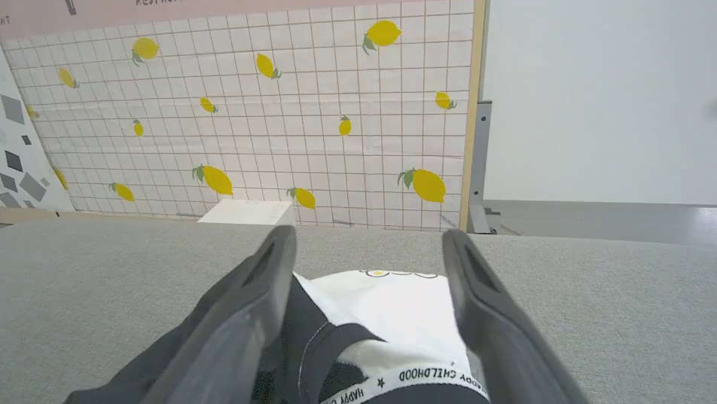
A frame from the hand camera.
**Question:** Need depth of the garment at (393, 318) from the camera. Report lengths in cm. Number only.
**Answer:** 25.3

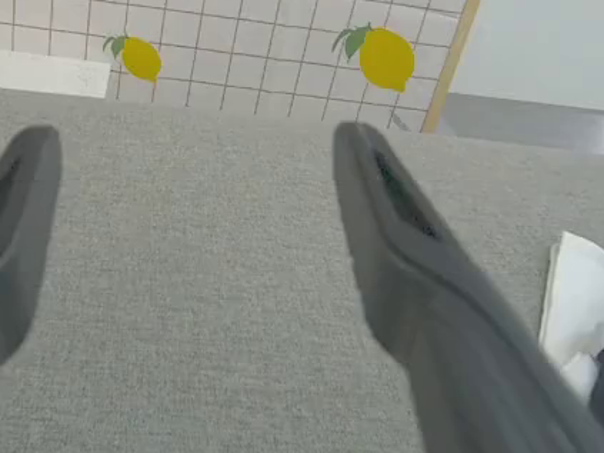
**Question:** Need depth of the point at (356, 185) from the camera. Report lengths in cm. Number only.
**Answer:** 10.6

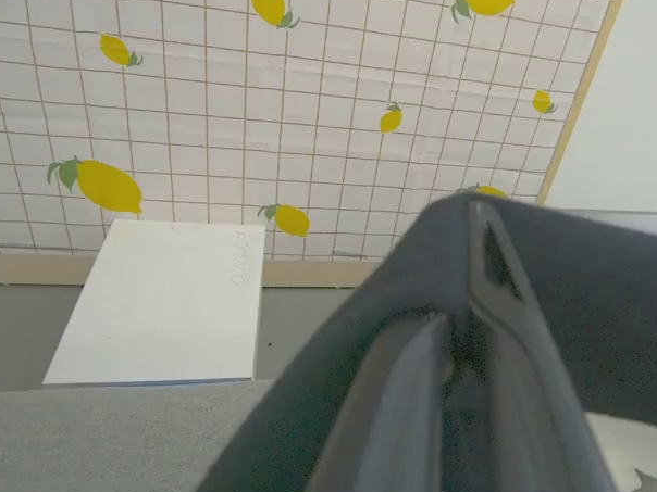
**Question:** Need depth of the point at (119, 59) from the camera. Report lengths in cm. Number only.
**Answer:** 71.3

